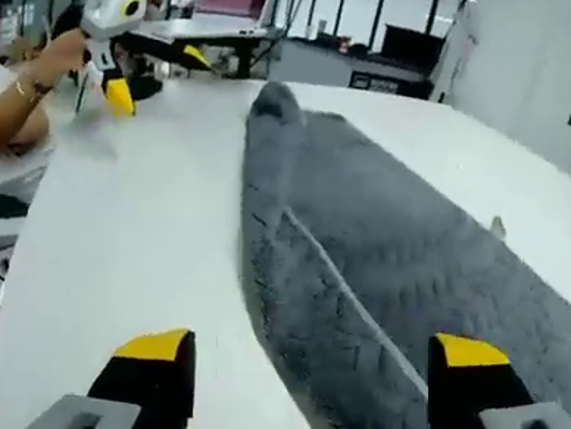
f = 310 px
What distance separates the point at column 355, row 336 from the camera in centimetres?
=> Estimated at 17.2 centimeters.
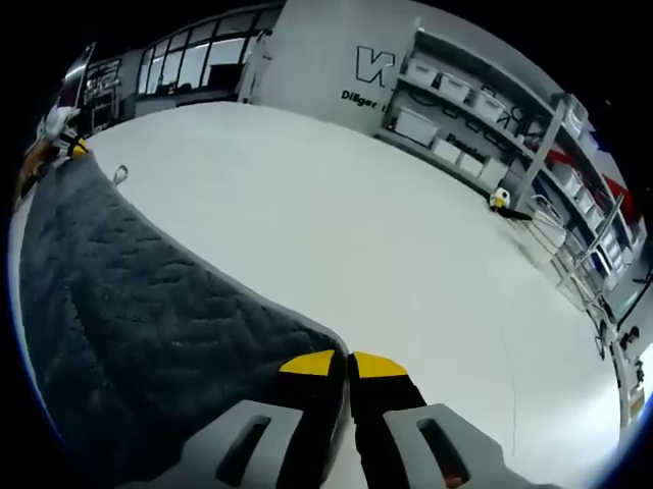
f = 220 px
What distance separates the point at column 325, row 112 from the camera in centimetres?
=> Estimated at 215.5 centimeters.
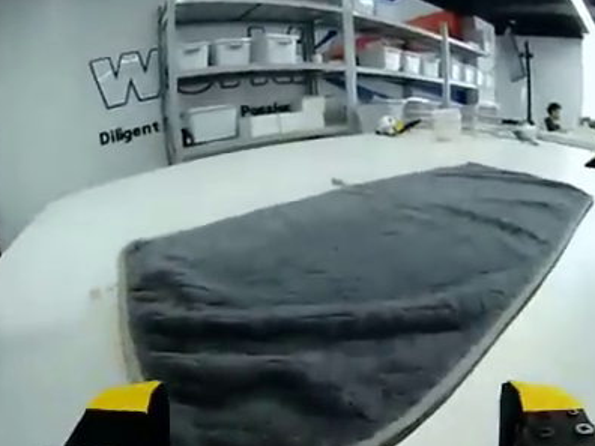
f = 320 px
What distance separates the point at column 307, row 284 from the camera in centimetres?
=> Estimated at 24.2 centimeters.
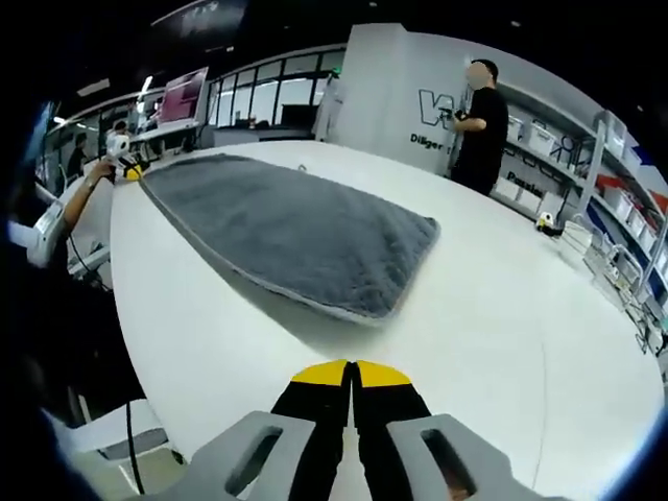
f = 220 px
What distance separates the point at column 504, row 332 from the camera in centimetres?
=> Estimated at 17.8 centimeters.
